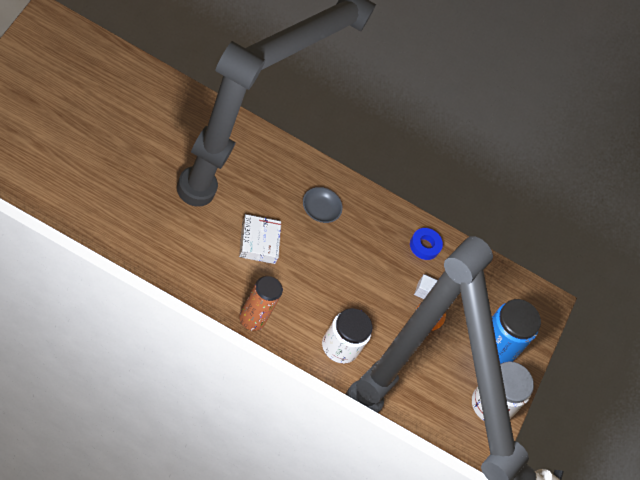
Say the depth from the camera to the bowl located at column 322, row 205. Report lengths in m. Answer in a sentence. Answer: Along the camera's viewing axis, the bowl located at column 322, row 205 is 3.26 m out.
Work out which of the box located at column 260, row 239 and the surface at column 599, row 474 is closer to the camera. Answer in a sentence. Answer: Of the surface at column 599, row 474 and the box located at column 260, row 239, the one nearer the lens is the box located at column 260, row 239.
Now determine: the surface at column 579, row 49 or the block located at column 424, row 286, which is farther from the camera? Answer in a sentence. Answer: Comparing the block located at column 424, row 286 and the surface at column 579, row 49, the more distant object is the surface at column 579, row 49.
